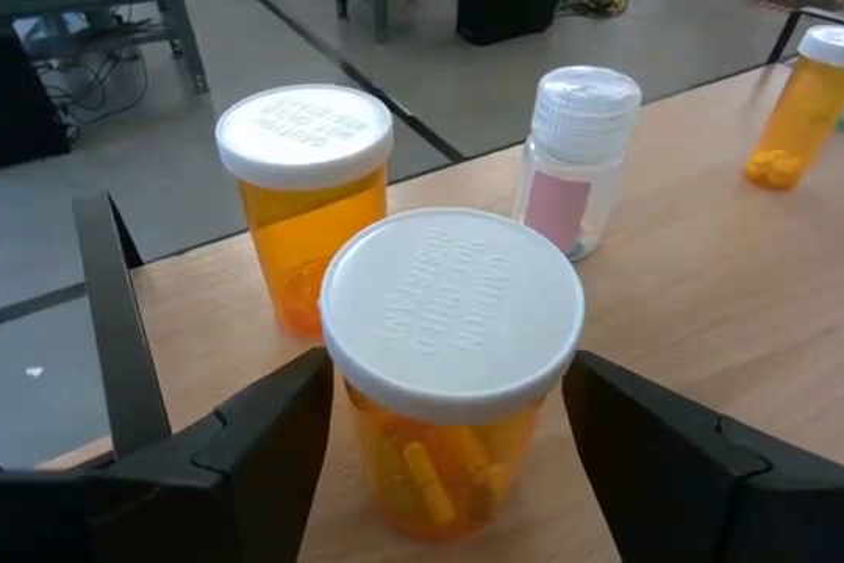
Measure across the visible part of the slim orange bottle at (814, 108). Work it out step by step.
True size ~ 2.4 cm
Opposite edges: (784, 88), (836, 122)
Apparent size = sqrt((836 - 784)**2 + (122 - 88)**2) = 62 px
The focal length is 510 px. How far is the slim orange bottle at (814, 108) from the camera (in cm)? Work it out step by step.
Distance from the camera = focal length * true size / apparent size = 510 * 2.4 / 62 = 19.7 cm
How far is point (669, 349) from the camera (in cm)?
16.1
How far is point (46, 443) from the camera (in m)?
1.254
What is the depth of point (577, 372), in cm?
10.0
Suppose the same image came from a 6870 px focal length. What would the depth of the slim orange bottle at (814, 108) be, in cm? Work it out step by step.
Distance from the camera = focal length * true size / apparent size = 6870 * 2.4 / 62 = 265.9 cm
